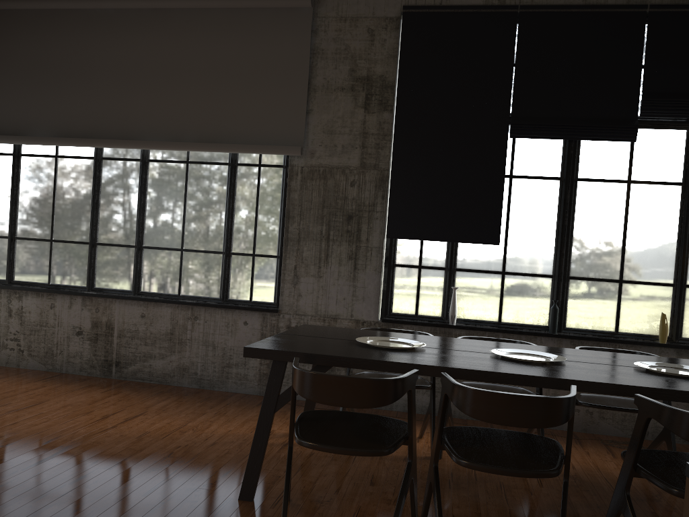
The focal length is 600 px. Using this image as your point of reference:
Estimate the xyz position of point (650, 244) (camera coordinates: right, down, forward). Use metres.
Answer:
(3.17, -0.34, 6.16)

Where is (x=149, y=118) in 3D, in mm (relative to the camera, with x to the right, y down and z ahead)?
(-2284, -1857, 6970)

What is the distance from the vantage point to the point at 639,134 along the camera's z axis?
20.2 feet

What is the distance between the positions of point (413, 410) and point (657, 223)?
160 inches

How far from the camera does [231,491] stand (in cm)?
401

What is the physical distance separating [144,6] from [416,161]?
11.8 ft

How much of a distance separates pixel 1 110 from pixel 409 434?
6.65 m

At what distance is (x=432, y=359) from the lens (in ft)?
12.8

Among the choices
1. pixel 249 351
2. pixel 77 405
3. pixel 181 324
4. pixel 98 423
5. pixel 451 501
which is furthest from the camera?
pixel 181 324

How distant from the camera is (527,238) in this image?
6.37 metres

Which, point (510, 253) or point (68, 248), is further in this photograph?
point (68, 248)

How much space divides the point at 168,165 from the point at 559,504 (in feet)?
17.9

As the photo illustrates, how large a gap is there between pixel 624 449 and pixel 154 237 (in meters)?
5.56

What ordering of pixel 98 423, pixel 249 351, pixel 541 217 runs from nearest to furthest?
pixel 249 351 → pixel 98 423 → pixel 541 217

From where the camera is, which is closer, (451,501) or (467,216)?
(451,501)

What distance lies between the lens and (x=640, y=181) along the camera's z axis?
6.16m

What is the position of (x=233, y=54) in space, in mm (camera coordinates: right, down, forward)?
(-1256, -2536, 6768)

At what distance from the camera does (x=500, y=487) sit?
175 inches

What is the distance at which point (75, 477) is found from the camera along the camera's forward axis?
4067 millimetres

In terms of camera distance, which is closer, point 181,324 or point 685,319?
point 685,319

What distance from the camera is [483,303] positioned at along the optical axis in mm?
6466

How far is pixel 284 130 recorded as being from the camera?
21.9ft

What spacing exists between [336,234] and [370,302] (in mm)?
846
